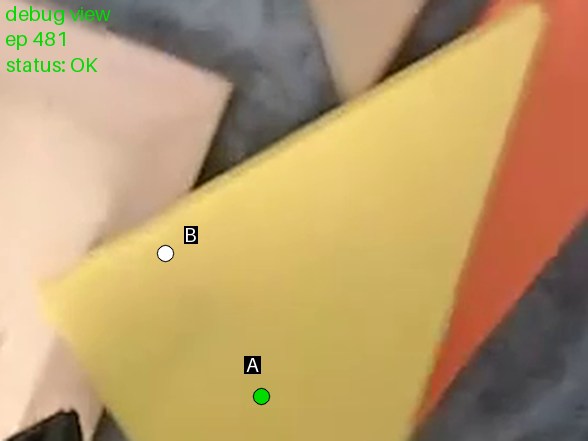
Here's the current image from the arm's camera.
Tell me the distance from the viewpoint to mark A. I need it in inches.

The camera is 4.9 inches from mark A.

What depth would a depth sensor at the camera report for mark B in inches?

Estimated at 4.8 inches.

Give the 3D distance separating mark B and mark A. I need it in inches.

About 0.9 inches apart.

